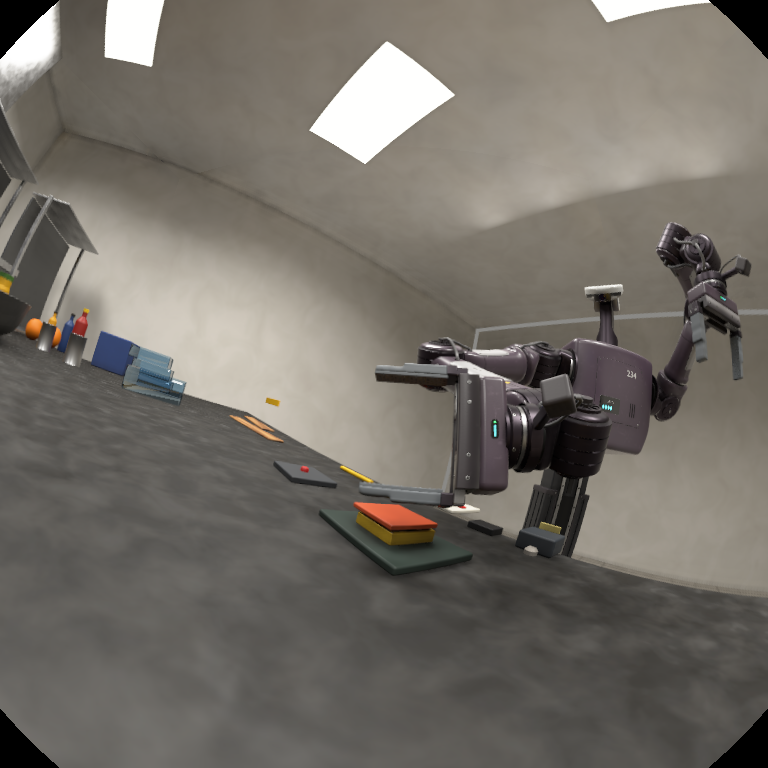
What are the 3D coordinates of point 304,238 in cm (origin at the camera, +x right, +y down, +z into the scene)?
(-90.2, -165.0, 308.6)

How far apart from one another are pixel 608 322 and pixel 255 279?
9.890 feet

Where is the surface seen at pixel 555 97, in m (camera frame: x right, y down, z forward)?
(1.012, -1.691, 0.998)

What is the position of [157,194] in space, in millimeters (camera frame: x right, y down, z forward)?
(-2307, -1930, 2041)

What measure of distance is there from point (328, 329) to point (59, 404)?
308.7cm

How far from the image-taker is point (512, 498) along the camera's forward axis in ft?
12.000

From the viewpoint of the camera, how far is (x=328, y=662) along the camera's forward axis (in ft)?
0.338

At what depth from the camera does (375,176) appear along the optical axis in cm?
217.8

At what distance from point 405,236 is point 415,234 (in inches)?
4.99

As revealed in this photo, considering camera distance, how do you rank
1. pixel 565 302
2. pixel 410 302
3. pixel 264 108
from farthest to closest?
pixel 410 302 > pixel 565 302 > pixel 264 108

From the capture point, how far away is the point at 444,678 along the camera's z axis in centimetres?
10.2

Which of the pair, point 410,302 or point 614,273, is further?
point 410,302

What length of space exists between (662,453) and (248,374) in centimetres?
452.8

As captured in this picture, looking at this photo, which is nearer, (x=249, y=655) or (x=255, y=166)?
(x=249, y=655)

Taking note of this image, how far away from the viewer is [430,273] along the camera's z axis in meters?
3.606

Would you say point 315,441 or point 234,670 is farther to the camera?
point 315,441

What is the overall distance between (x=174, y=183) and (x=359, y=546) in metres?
3.630

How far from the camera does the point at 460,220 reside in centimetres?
249.3

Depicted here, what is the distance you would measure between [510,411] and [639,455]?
3.644m

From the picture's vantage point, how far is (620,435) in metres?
0.582

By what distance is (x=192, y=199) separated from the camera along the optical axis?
2284 millimetres

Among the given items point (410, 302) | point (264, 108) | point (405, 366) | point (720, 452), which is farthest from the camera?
point (410, 302)

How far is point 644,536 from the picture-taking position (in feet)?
6.997
